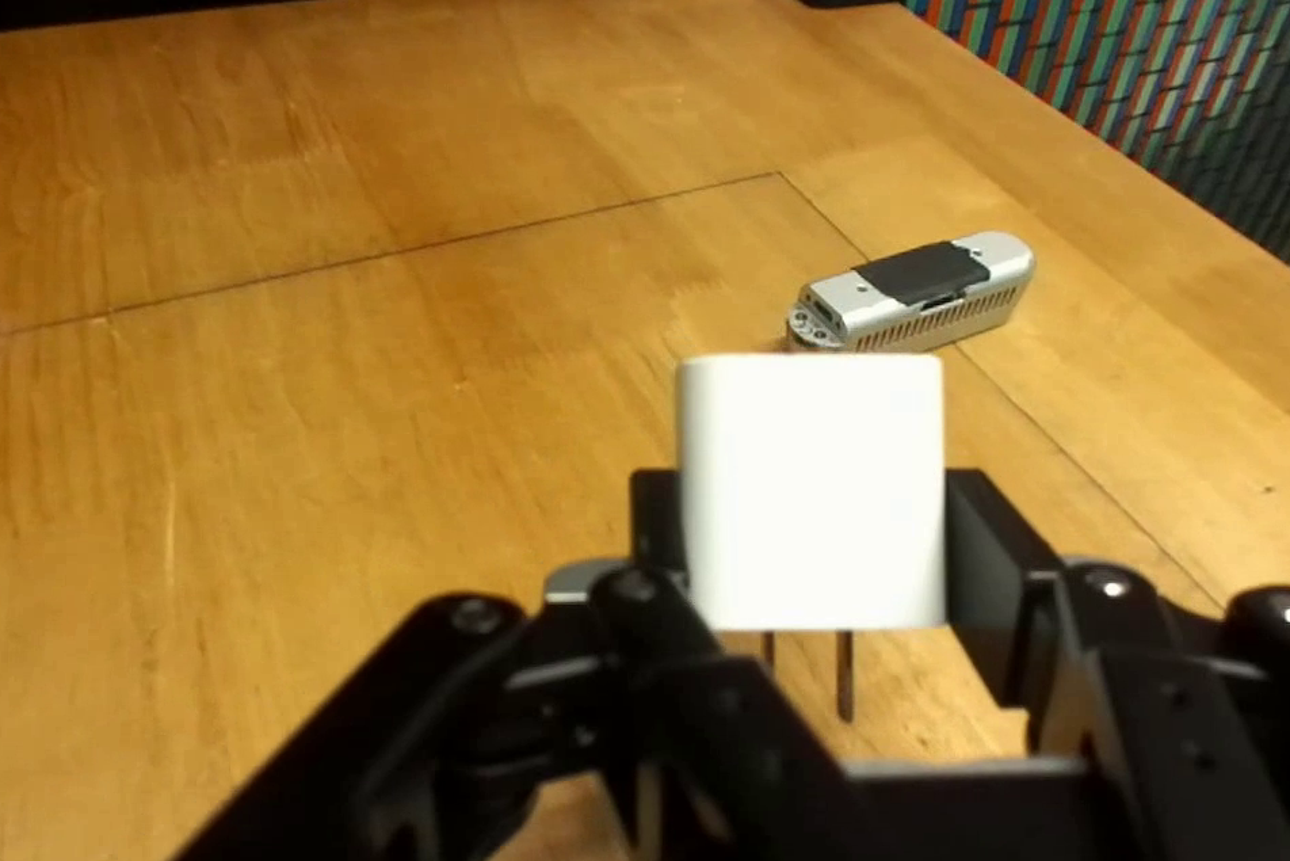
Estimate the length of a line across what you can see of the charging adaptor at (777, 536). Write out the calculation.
True size ≈ 4.0 cm
Edges: (680, 536), (942, 536)
Apparent size = 942 - 680 = 262 px
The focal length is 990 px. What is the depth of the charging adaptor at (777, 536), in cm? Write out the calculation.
Distance = focal length · true size / apparent size = 990 · 4.0 / 262 = 15.1 cm
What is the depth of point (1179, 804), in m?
0.078
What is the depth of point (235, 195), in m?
0.364
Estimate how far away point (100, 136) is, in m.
0.390
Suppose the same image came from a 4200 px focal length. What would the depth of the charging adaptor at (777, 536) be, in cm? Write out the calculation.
Distance = focal length · true size / apparent size = 4200 · 4.0 / 262 = 64.1 cm
